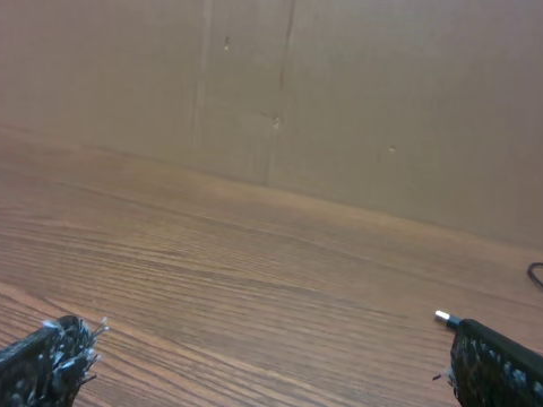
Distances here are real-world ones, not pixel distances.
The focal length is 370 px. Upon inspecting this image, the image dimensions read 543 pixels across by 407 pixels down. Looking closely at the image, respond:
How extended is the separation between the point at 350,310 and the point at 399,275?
0.107m

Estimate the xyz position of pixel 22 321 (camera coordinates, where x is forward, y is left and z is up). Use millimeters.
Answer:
(316, 215, -102)

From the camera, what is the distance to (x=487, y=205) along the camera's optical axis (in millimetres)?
565

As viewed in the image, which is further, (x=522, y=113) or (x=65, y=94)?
(x=65, y=94)

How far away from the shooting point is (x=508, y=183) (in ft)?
1.791

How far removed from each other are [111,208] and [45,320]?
0.705 feet

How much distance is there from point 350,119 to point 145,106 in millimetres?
365

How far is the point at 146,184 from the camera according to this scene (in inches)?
23.42

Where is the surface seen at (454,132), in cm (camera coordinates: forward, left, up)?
(54.2, -27.3, 10.6)

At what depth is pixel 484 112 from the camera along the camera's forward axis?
0.521m

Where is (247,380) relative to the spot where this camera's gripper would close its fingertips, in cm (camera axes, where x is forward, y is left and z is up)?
(19.7, 2.0, -10.7)

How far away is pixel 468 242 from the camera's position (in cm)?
55.7

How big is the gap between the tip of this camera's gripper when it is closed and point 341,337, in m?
0.277

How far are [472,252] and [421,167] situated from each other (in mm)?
147

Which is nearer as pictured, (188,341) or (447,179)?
(188,341)

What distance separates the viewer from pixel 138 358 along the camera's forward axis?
298mm

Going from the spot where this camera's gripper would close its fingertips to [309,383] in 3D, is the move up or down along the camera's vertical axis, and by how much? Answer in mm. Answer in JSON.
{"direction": "down", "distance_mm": 112}

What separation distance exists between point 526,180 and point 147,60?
0.638 meters

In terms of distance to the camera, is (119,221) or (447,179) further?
(447,179)

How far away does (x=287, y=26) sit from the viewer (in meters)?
0.553

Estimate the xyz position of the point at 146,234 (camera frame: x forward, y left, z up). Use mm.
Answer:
(463, 157, -39)

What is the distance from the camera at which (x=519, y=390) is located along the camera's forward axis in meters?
0.071

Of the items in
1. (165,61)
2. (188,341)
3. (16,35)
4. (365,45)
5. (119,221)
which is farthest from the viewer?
(16,35)

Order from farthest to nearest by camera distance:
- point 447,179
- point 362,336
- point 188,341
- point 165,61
point 165,61 → point 447,179 → point 362,336 → point 188,341

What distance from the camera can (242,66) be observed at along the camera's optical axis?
23.32 inches

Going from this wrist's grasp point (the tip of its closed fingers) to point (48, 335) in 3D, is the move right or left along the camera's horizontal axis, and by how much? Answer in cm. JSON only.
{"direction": "left", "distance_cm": 4.9}

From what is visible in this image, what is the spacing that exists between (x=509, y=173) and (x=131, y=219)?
548 millimetres
